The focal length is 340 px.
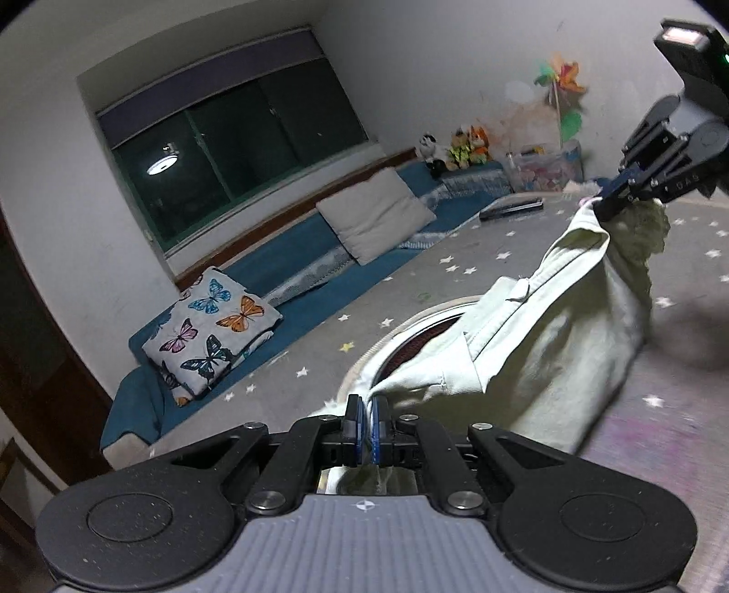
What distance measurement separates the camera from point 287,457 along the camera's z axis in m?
0.080

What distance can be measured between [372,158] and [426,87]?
35.82 inches

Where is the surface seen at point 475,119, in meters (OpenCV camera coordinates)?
(0.690, -1.324, 1.872)

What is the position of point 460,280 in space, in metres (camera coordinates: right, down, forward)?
(0.157, -0.072, 0.574)

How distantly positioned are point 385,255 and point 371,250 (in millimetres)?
92

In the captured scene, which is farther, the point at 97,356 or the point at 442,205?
the point at 442,205

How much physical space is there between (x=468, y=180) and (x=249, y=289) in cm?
152.2

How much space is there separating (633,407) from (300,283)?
1861 millimetres

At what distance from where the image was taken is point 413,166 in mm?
2187

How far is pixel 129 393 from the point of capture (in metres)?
1.312

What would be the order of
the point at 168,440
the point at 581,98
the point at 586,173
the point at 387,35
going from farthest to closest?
1. the point at 387,35
2. the point at 586,173
3. the point at 581,98
4. the point at 168,440

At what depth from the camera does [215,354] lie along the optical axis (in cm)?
145.9

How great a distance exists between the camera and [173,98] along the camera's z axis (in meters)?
1.943

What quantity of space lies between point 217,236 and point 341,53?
1930 millimetres

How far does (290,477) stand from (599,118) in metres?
1.979

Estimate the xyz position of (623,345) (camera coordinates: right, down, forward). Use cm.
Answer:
(24.1, 2.3, 25.9)

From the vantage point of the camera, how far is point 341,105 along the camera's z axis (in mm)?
2674

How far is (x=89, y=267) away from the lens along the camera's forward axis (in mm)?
1455

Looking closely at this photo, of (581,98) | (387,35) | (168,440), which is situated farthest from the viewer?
(387,35)

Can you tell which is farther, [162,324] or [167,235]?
[167,235]

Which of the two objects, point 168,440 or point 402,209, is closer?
point 168,440

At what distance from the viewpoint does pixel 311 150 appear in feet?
8.709

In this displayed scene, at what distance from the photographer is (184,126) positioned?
209.1 cm
